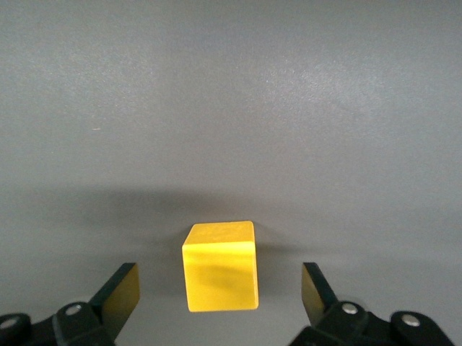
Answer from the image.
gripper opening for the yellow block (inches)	1.9
